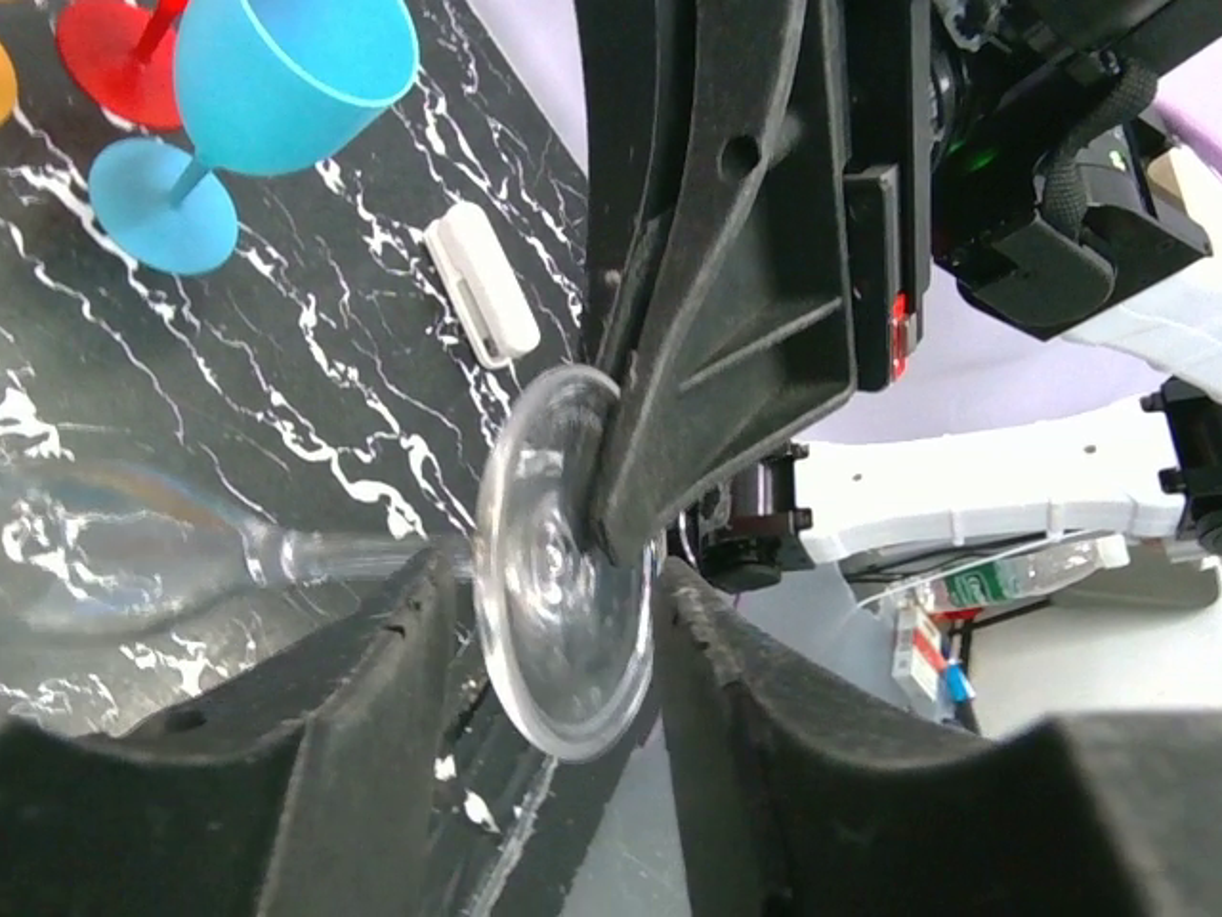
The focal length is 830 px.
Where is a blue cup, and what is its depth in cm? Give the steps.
Pixel: (337, 39)
Opposite edges: (176, 87), (409, 87)
Span in the image = 409 − 176 = 233 px
Physical span ≈ 9.2 cm
Depth = focal length × physical span ÷ span in the image = 830 × 9.2 ÷ 233 = 32.8 cm
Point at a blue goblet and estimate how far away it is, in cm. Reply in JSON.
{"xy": [293, 67], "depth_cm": 29.5}
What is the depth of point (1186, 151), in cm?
28.6
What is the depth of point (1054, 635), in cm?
285.3
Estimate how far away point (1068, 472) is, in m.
0.438
